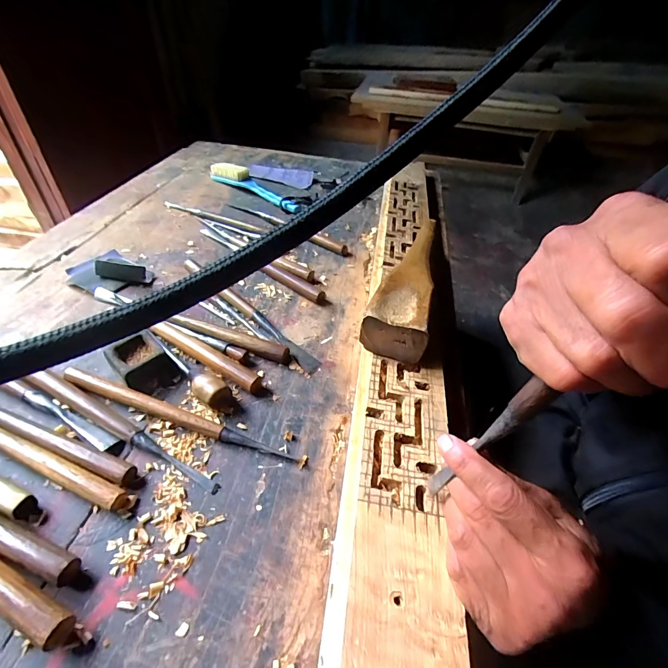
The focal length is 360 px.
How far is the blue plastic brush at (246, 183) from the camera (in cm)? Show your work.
Edges: (210, 166), (300, 205)
Physical size across the line of sight: about 18.7 cm
Size in pixels = sqrt((300 - 210)^2 + (205 - 166)^2) = 98 px
Depth = focal length * physical size / size in pixels = 360 * 18.7 / 98 = 68.7 cm
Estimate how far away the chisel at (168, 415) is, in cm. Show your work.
Edges: (64, 372), (299, 462)
Physical size across the line of sight: about 23.1 cm
Size in pixels = sqrt((299 - 64)^2 + (462 - 372)^2) = 252 px
Depth = focal length * physical size / size in pixels = 360 * 23.1 / 252 = 33.0 cm
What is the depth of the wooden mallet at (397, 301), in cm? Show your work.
Edges: (429, 220), (416, 365)
Physical size across the line of sight: about 17.6 cm
Size in pixels = sqrt((429 - 416)^2 + (365 - 220)^2) = 146 px
Depth = focal length * physical size / size in pixels = 360 * 17.6 / 146 = 43.4 cm
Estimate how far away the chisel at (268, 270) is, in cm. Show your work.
Edges: (201, 230), (325, 300)
Physical size across the line of sight: about 20.4 cm
Size in pixels = sqrt((325 - 201)^2 + (300 - 230)^2) = 142 px
Depth = focal length * physical size / size in pixels = 360 * 20.4 / 142 = 51.7 cm
